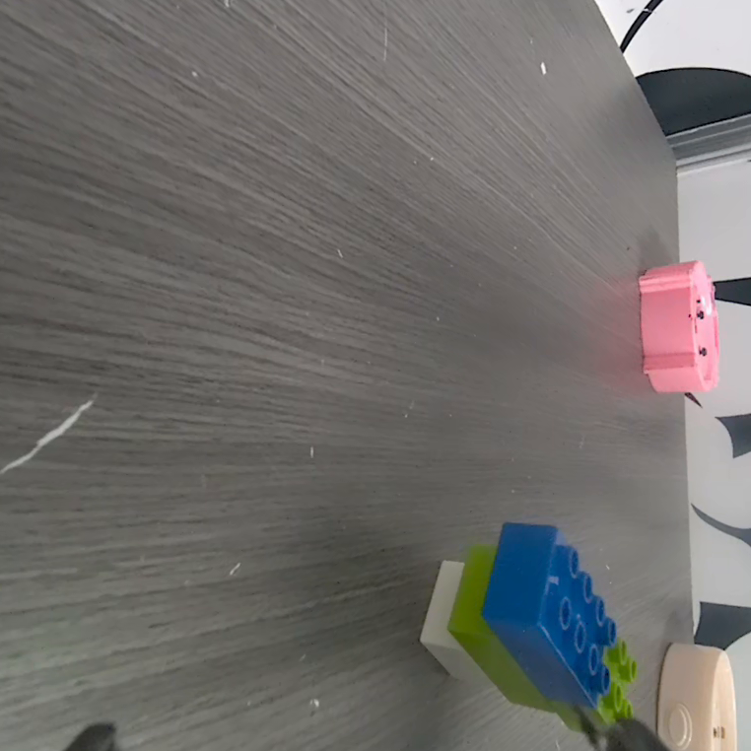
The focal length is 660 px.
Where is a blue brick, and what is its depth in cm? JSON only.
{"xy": [546, 617], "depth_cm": 19.7}
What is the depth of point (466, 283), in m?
0.295
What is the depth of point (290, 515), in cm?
19.2
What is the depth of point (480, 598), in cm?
21.6
